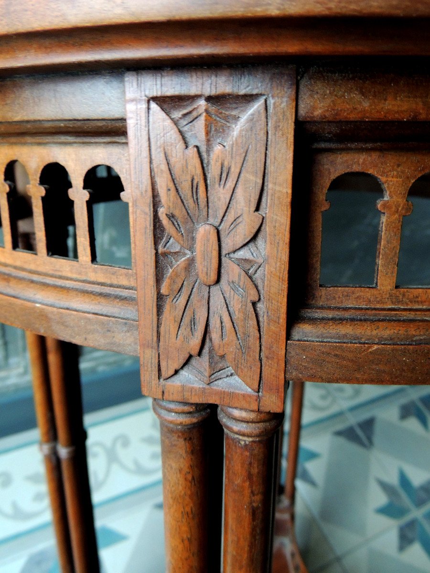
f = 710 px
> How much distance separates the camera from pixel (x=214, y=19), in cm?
The depth is 20.7 centimetres.
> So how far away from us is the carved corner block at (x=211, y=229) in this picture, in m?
The camera is 0.241 metres from the carved corner block at (x=211, y=229).
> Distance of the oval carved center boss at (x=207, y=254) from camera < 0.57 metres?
yes
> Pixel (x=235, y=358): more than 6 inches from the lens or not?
yes
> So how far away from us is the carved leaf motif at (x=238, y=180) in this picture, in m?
Around 0.235 metres.
